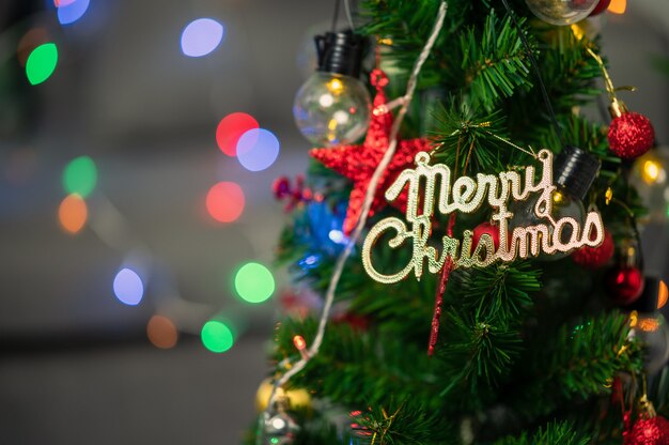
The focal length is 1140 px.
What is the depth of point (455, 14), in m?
0.68
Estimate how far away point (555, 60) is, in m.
0.68
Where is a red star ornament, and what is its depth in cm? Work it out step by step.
Location: (370, 158)
Edge pixels: (348, 233), (387, 77)
Size in pixels = sqrt((387 - 348)^2 + (233 - 77)^2) = 161 px
Real size: about 10.0 cm
Depth = focal length * real size / size in pixels = 1140 * 10.0 / 161 = 70.8 cm
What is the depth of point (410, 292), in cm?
75.6
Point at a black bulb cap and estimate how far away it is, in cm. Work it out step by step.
Location: (575, 170)
Edge pixels: (571, 146), (581, 200)
Size in pixels = sqrt((581 - 571)^2 + (200 - 146)^2) = 55 px
Real size: about 3.1 cm
Depth = focal length * real size / size in pixels = 1140 * 3.1 / 55 = 64.3 cm
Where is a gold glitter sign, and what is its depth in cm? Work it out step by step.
Location: (469, 203)
Edge pixels: (371, 229), (595, 212)
Size in pixels = sqrt((595 - 371)^2 + (229 - 212)^2) = 225 px
Real size: about 12.2 cm
Depth = focal length * real size / size in pixels = 1140 * 12.2 / 225 = 61.8 cm
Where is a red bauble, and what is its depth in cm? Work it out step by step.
Location: (631, 135)
Edge pixels: (611, 151), (650, 121)
Size in pixels = sqrt((650 - 611)^2 + (151 - 121)^2) = 49 px
Real size: about 2.7 cm
Depth = focal length * real size / size in pixels = 1140 * 2.7 / 49 = 62.8 cm
